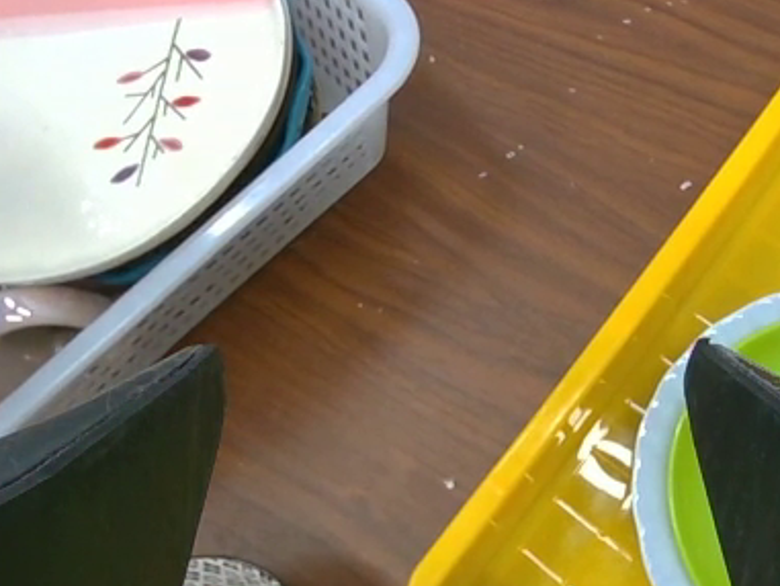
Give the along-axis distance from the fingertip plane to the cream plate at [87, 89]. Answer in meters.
About 0.223 m.
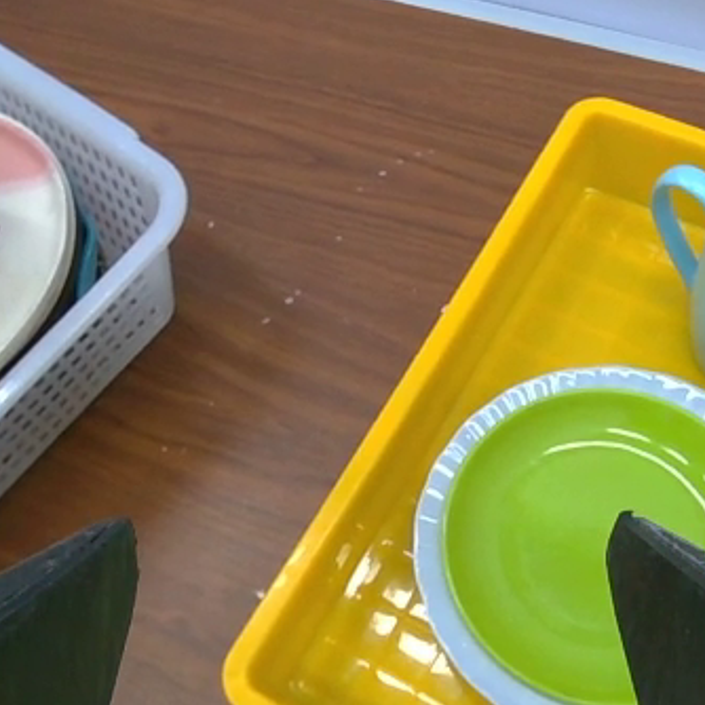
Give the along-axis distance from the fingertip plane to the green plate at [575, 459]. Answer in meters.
About 0.173 m.
